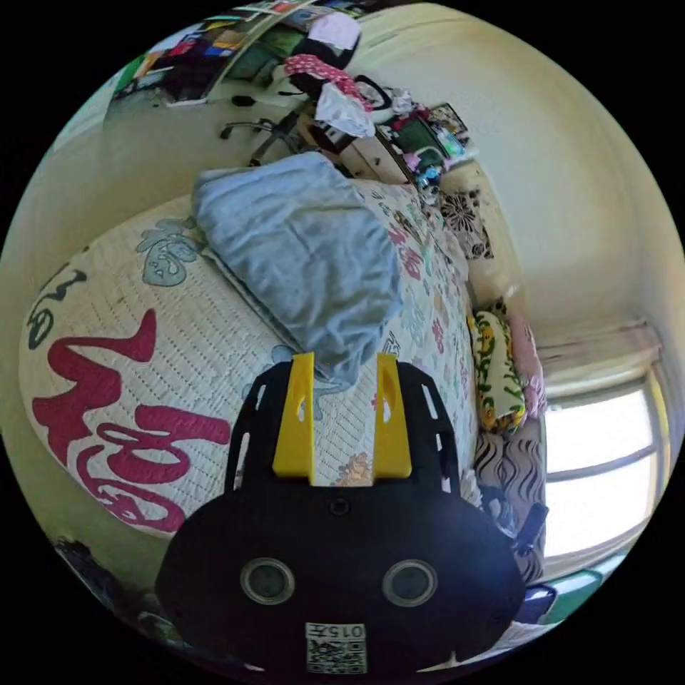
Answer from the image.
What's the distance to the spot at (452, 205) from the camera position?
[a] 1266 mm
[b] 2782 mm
a
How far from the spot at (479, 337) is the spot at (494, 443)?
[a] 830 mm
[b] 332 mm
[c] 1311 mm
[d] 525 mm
a
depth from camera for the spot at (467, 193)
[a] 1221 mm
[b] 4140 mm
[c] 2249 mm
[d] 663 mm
a
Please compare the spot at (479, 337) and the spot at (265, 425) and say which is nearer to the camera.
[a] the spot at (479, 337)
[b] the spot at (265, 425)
b
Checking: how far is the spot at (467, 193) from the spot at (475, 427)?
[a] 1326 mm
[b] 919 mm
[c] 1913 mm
c
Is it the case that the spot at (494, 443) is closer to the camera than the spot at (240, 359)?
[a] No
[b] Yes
a
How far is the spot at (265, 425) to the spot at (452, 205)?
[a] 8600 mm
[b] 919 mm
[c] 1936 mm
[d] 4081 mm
c
